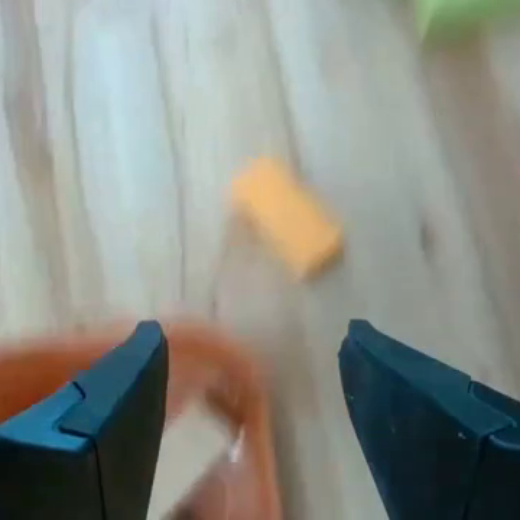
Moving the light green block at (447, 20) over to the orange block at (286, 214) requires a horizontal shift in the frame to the left.
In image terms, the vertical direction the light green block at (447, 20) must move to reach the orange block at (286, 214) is down.
